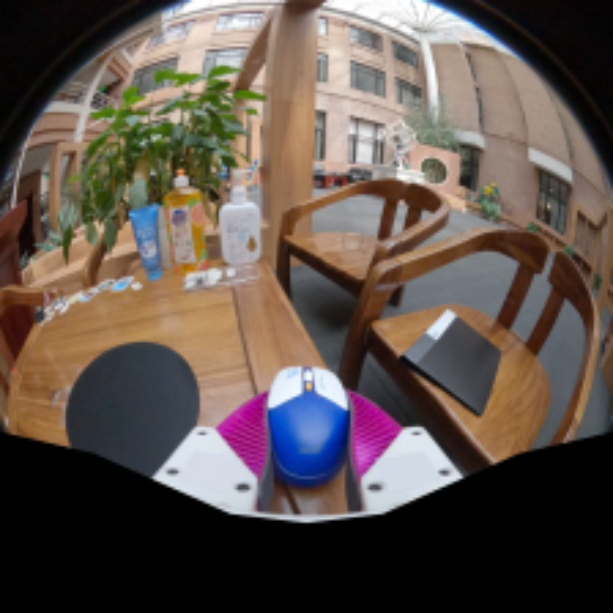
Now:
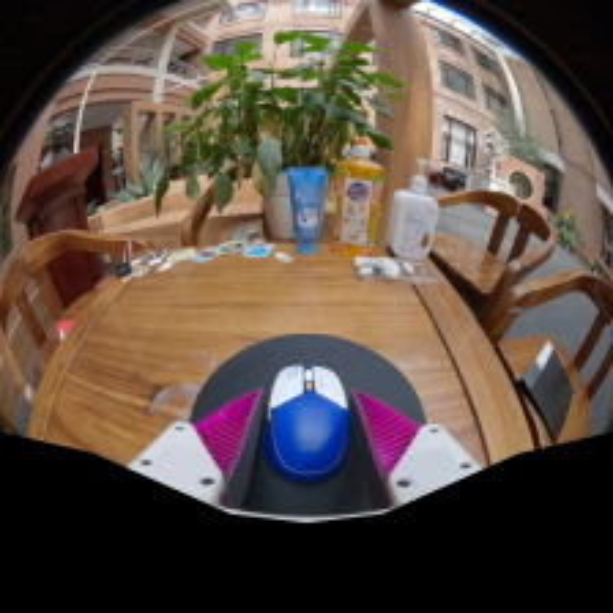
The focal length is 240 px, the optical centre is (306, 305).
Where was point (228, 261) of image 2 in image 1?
[101, 297]
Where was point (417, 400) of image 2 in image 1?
[196, 386]
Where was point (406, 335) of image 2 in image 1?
[206, 332]
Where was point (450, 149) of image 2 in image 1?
[356, 149]
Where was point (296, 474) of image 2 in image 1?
moved
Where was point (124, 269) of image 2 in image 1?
[41, 316]
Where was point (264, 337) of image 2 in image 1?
[106, 350]
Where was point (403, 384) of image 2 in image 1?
[186, 371]
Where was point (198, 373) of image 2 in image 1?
[72, 379]
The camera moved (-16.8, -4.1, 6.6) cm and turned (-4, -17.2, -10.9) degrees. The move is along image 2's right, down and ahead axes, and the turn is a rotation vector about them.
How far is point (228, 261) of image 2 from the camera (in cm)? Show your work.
Match in image 1: (101, 297)
Lens distortion: too large to triangulate
Depth by eye ≈ 42.1 cm
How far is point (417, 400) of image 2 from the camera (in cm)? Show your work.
Match in image 1: (196, 386)
Lens distortion: too large to triangulate
Depth by eye ≈ 20.2 cm
